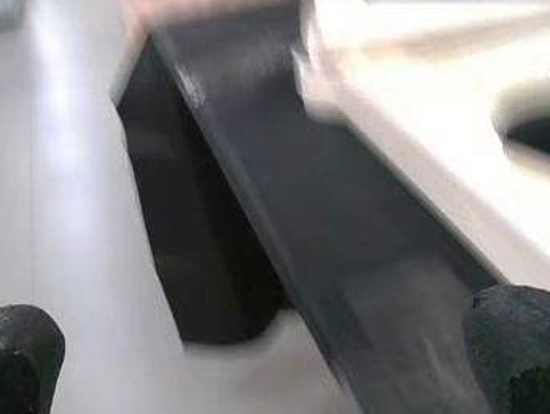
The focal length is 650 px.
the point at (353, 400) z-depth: 0.267 m
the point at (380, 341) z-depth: 0.293 m
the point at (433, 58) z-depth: 0.453 m
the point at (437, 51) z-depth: 0.452 m
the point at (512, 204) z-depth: 0.306 m
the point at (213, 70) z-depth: 0.601 m
